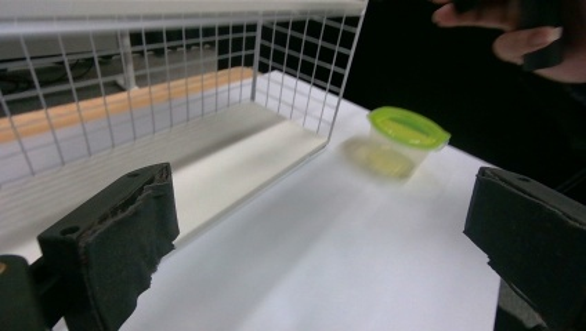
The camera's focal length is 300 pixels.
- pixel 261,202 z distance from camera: 13.1 inches
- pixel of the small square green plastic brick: Not in view
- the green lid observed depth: 15.1 inches
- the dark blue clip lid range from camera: Not found
